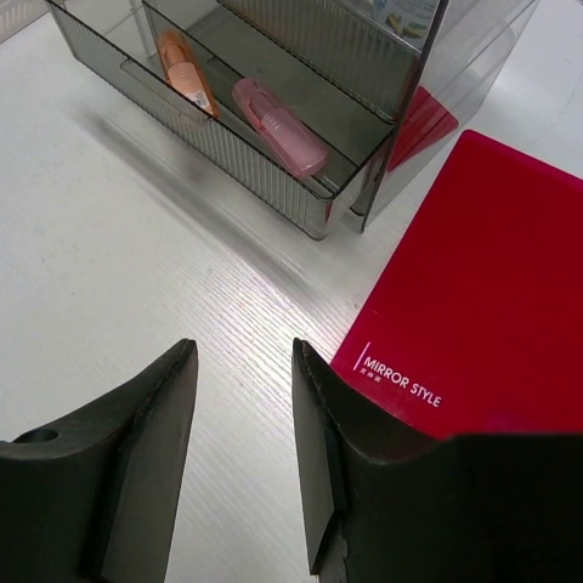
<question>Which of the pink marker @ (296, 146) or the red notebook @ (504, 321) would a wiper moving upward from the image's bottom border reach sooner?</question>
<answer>the red notebook</answer>
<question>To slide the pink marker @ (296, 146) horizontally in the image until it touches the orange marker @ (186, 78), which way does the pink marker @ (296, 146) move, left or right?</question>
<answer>left</answer>
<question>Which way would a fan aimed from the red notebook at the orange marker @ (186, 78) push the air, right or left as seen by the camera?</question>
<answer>left</answer>
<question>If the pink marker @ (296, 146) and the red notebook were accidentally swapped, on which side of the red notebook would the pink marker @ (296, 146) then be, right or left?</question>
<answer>right</answer>
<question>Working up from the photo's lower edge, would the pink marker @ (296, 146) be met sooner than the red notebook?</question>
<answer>no</answer>
